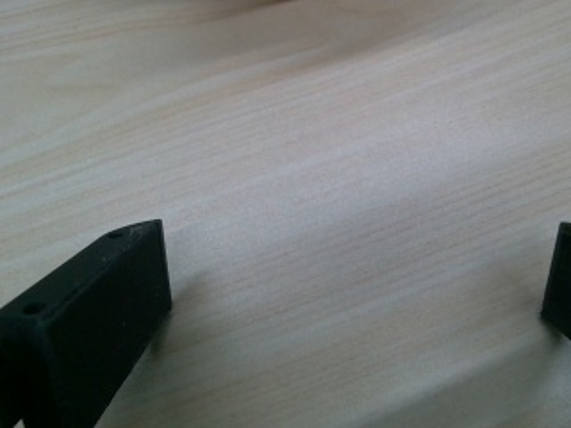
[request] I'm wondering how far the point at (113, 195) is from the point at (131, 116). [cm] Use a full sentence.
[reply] The point at (131, 116) and the point at (113, 195) sit about 2.9 centimetres from each other.
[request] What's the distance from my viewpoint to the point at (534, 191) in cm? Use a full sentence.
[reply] Seen from the camera, the point at (534, 191) lies at a depth of 11.0 centimetres.
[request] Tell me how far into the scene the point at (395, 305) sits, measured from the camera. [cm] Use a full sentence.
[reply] Looking through the camera, the point at (395, 305) is about 10.3 centimetres away.
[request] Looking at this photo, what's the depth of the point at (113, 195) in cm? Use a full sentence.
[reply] In this image, the depth of the point at (113, 195) is roughly 12.0 centimetres.
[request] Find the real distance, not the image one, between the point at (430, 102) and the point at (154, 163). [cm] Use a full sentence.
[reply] A string stretched from the point at (430, 102) to the point at (154, 163) would measure 9.0 centimetres.
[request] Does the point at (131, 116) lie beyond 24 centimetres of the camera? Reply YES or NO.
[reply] NO
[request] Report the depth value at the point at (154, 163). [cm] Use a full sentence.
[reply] The point at (154, 163) lies at roughly 12.3 centimetres from the camera.
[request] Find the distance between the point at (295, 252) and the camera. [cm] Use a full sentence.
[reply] The range from the camera to the point at (295, 252) is 10.9 centimetres.
